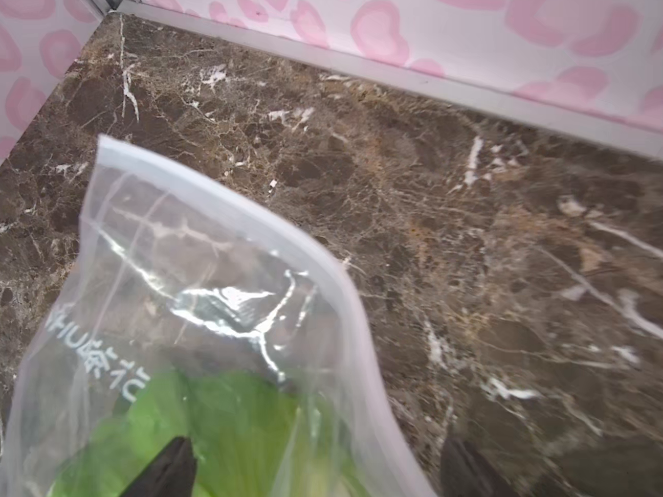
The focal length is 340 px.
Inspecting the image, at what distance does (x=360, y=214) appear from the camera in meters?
0.28

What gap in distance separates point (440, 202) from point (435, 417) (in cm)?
14.1

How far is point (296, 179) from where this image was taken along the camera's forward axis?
0.30 meters

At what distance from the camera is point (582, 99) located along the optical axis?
0.906 feet

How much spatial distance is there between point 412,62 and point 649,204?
0.21 meters

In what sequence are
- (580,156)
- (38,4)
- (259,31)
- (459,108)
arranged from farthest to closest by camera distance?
(38,4) → (259,31) → (459,108) → (580,156)

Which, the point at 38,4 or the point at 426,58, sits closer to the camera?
the point at 426,58

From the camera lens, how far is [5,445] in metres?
0.28

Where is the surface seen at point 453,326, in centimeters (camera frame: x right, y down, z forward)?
(8.2, 5.0, 23.7)

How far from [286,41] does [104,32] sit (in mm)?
252

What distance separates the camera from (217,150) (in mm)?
327

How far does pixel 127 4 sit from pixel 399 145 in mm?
418

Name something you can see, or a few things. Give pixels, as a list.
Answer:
- zipper (208, 190)

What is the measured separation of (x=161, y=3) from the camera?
439 mm

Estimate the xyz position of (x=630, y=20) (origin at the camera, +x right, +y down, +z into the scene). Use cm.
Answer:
(17.9, -12.8, 22.0)

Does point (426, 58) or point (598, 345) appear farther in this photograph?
point (426, 58)

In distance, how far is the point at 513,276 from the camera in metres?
0.24

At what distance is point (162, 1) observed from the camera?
431 mm
